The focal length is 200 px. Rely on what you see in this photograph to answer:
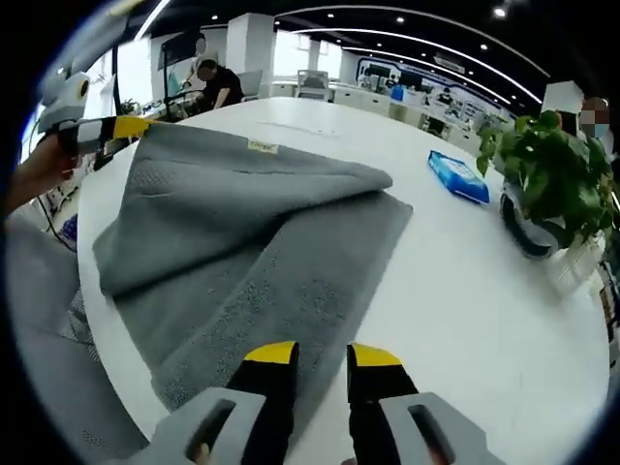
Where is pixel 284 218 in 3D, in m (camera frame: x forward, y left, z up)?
(0.198, 0.034, 0.030)

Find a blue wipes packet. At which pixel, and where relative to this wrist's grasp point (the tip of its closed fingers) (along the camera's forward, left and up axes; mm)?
(460, 174), offset (203, -283, 209)

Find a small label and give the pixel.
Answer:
[261, 146]

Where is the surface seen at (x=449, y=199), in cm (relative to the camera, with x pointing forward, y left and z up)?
(31.8, -24.5, 9.3)

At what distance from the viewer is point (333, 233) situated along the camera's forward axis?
7.55 inches

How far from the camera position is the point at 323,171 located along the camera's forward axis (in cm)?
25.2

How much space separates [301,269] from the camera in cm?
15.6

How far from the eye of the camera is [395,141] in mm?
512

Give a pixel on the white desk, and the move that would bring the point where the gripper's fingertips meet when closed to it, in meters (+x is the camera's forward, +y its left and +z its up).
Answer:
(465, 291), offset (0.053, -0.151, 0.009)

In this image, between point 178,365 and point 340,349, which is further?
point 340,349

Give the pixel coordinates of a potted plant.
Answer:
(550, 189)

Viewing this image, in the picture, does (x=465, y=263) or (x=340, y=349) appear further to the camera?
(x=465, y=263)

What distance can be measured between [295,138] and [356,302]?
16.17 inches

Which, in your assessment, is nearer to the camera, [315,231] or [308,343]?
[308,343]

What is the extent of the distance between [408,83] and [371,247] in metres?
6.053

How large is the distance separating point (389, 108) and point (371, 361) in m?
2.813

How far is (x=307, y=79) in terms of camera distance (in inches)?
81.13

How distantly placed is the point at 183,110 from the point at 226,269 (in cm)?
229.2

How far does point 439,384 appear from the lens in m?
0.116

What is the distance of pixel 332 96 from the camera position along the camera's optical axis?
88.24 inches

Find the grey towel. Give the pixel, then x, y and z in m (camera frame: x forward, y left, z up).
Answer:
(243,241), at (0.185, 0.071, 0.007)

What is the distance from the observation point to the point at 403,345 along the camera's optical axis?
14.0 centimetres
